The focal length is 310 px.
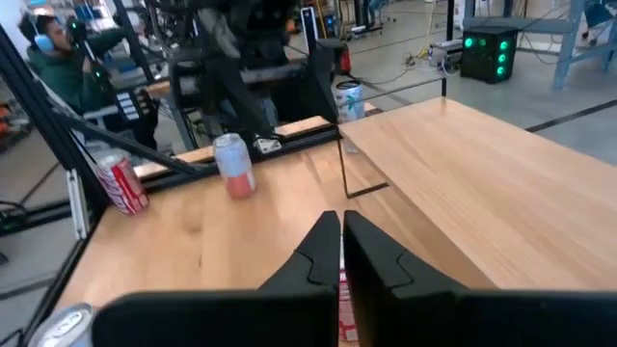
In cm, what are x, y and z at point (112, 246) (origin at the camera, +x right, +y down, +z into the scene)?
(-37.4, 14.2, 59.6)

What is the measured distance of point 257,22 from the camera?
0.288 metres

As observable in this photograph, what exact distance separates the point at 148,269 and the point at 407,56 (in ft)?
14.349

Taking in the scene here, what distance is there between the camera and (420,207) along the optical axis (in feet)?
1.017

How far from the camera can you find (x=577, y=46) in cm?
276.9

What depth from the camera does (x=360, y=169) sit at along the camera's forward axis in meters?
0.662

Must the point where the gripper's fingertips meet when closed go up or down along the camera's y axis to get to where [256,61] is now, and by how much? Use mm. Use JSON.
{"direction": "up", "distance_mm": 126}

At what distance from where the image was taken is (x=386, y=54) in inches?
177.81

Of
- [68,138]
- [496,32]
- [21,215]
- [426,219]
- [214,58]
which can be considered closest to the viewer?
[214,58]

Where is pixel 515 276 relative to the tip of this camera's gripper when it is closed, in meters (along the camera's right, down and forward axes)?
(0.142, 0.057, 0.118)

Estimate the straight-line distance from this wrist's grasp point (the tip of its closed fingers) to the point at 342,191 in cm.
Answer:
50.5

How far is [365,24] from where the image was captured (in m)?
5.284

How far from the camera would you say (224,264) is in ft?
1.636

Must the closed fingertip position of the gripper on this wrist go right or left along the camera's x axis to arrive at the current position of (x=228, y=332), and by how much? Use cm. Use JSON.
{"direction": "left", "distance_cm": 2.0}

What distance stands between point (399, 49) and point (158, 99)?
368.9cm

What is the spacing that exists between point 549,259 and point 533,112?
2664 millimetres

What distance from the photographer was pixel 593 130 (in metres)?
2.012

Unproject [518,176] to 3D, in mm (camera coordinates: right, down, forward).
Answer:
(217, 5, 320)

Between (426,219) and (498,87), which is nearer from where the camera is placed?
(426,219)

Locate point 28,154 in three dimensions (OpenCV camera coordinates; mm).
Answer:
(-3361, -212, 3739)

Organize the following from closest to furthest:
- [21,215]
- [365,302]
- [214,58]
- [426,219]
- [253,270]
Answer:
[365,302], [214,58], [426,219], [253,270], [21,215]

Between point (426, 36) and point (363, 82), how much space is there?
1.636 meters

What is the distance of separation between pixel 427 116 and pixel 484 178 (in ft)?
0.591

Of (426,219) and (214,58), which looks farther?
(426,219)

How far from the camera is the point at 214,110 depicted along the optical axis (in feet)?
0.951

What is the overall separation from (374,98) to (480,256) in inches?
123.15

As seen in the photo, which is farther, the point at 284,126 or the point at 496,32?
the point at 496,32
